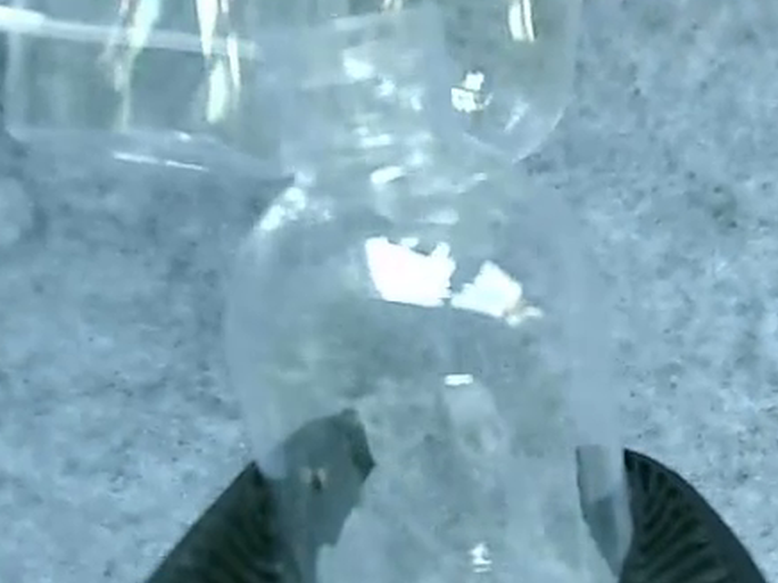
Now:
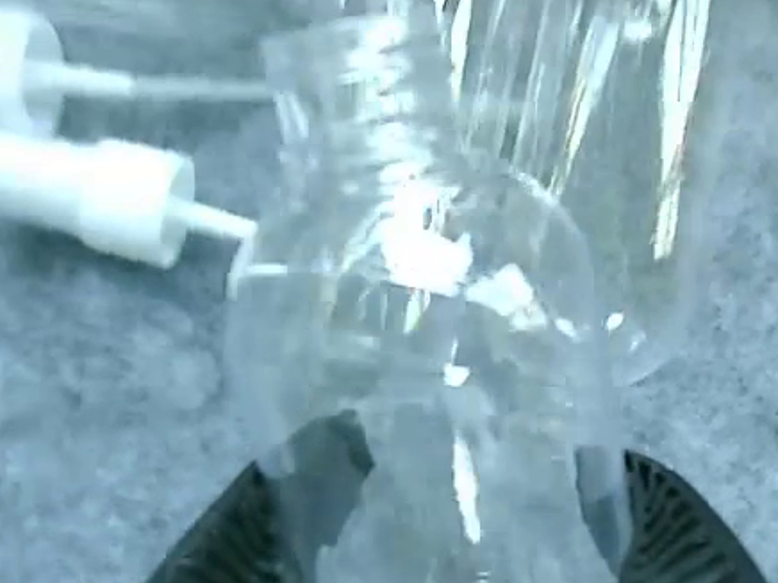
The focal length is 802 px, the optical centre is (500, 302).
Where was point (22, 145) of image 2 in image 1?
out of view
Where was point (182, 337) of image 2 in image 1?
out of view
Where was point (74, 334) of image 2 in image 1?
out of view
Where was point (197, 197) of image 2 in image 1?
out of view
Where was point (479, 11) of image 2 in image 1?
out of view
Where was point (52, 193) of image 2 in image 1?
out of view
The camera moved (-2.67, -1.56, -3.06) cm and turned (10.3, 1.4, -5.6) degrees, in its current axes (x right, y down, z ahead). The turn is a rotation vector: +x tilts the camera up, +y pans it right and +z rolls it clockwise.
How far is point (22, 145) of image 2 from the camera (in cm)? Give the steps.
Match in image 1: out of view, so can't triangulate
Depth ≈ 16.5 cm
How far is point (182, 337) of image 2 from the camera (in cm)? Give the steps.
Match in image 1: out of view, so can't triangulate
Depth ≈ 18.0 cm
